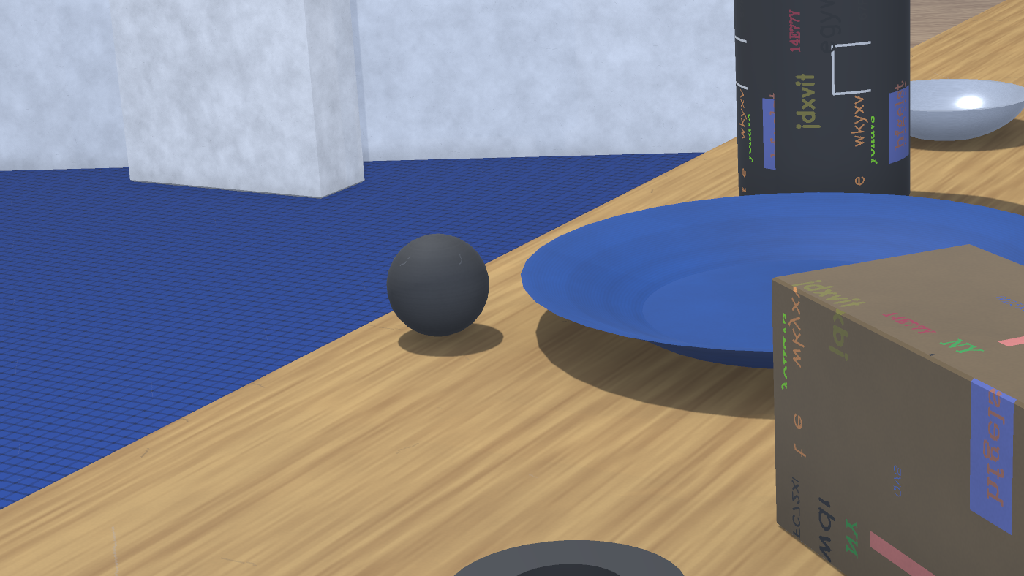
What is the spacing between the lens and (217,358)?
281.1 cm

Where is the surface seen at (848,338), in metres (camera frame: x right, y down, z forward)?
(0.088, 0.013, 0.506)

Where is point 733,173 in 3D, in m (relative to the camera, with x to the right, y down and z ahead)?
(0.113, -0.058, 0.984)

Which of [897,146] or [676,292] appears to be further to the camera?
[897,146]

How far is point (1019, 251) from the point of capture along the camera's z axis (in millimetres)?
766

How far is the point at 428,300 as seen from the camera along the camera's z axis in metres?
0.73

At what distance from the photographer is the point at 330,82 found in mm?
3702

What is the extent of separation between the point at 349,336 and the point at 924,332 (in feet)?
1.05

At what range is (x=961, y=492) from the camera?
1.526 feet

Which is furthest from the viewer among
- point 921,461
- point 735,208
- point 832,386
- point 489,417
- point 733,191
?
point 733,191

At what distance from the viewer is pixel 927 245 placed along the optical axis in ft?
2.63

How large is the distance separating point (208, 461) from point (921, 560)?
254 millimetres

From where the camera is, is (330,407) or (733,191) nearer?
(330,407)

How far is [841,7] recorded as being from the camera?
2.774 ft

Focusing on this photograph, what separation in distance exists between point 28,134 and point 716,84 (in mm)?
1453

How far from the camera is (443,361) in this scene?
725 mm

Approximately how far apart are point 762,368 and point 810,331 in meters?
0.17
